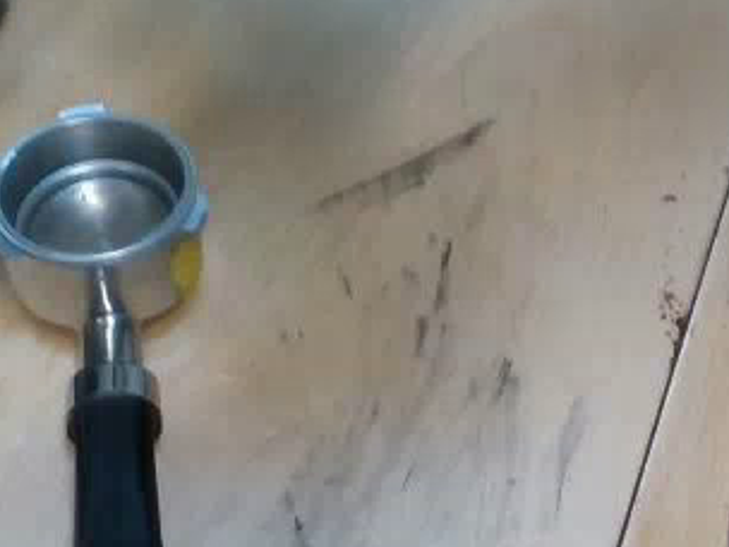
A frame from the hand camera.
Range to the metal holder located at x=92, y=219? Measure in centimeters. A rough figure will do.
43

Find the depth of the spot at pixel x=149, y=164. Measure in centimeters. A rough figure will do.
43

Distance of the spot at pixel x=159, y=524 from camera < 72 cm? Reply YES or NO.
YES

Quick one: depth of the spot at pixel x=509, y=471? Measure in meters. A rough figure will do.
0.40

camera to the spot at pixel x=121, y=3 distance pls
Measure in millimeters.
503

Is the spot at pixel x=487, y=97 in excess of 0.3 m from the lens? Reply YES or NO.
YES

